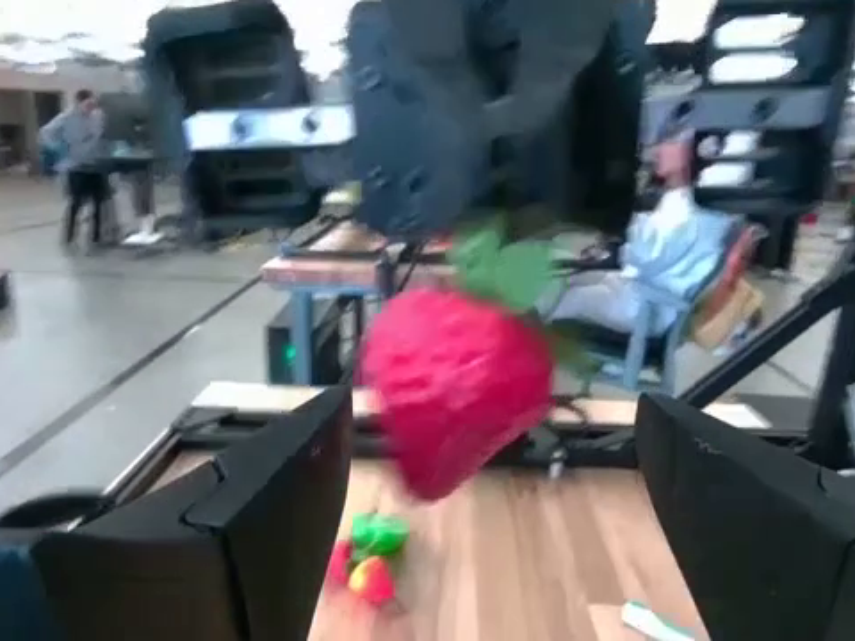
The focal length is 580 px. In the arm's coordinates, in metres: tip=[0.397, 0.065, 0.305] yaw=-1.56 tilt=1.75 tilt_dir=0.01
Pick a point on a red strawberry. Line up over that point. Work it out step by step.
Red strawberry: pixel (456, 365)
Where the gripper would land: (494, 425)
Offset right in the picture ≈ -0.008 m
Offset up in the picture ≈ -0.019 m, after correcting for the viewing angle (in raw pixels, the point is above the landing spot)
Picture right, in the arm's axes = (cos(yaw), sin(yaw)) = (cos(-1.56), sin(-1.56)) = (0.011, -1.000)
Picture up, in the arm's axes = (-sin(yaw), cos(yaw)) = (1.000, 0.011)
Move = offset right × picture right + offset up × picture up = -0.008 × (0.011, -1.000) + (-0.019) × (1.000, 0.011) = (-0.019, 0.008) m
Goal = tip + move = (0.397, 0.065) + (-0.019, 0.008) = (0.378, 0.073) m
Length of the move = √((-0.019)² + 0.008²) = 0.021 m
Lined up already (within 0.02 m)? 0.021 ≥ 0.02, so no
